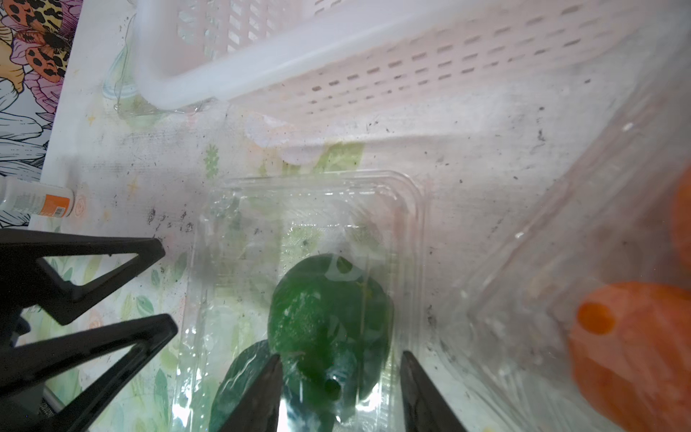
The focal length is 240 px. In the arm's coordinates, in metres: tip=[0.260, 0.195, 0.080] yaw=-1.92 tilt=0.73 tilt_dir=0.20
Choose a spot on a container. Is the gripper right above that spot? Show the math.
Container: at (306, 60)
Where the gripper would land: (356, 349)
Error right in the image ≈ -0.004 m
Error up in the image ≈ 0.106 m
Image right, in the arm's axes = (cos(yaw), sin(yaw)) = (cos(-1.92), sin(-1.92)) = (-0.342, -0.940)
Image up, in the arm's axes = (-sin(yaw), cos(yaw)) = (0.940, -0.342)
Move = error right · image right + error up · image up = -0.004 · (-0.342, -0.940) + 0.106 · (0.940, -0.342) = (0.101, -0.032) m
Goal = tip + move = (0.260, 0.195) + (0.101, -0.032) = (0.361, 0.163) m
Length of the move = √(0.101² + (-0.032)²) = 0.106 m
Lined up (within 0.02 m)? 0.106 ≥ 0.02, so no
